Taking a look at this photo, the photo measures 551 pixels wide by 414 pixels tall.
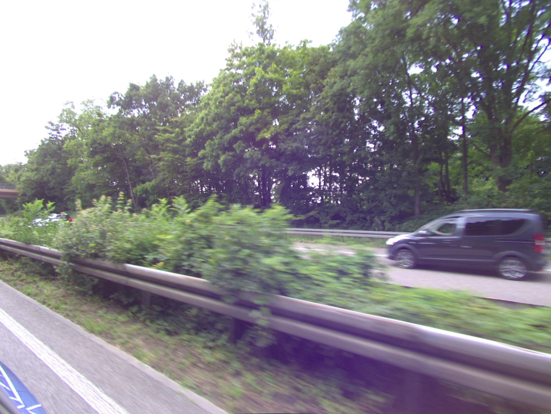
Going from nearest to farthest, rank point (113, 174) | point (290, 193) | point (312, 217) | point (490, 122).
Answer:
point (490, 122)
point (290, 193)
point (312, 217)
point (113, 174)

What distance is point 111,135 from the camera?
33.4 meters

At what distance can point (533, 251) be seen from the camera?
850cm

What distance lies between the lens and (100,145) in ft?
122

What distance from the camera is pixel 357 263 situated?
474 inches

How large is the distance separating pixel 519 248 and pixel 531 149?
58.0ft

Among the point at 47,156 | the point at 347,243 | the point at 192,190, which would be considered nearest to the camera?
the point at 347,243

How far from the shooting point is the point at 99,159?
155 ft

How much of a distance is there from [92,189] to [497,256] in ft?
180

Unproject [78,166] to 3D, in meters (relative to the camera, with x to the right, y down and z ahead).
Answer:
(-29.20, -5.87, 51.10)

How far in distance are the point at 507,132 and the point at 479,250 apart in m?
9.89

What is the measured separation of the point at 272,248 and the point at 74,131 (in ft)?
181

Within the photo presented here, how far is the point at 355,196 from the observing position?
21667 millimetres

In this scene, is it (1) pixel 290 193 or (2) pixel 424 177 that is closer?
(2) pixel 424 177

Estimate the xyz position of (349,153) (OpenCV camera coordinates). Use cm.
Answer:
(435, -303, 2001)

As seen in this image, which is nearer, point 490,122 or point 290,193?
point 490,122

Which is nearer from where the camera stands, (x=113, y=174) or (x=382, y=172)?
(x=382, y=172)

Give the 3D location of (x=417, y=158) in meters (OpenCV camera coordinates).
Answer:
(8.24, -2.73, 19.74)

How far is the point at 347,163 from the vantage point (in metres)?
19.8

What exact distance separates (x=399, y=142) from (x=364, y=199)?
3.92 metres

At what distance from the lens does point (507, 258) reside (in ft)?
29.2

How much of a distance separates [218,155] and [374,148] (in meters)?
12.4

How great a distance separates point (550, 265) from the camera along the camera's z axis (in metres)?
8.25
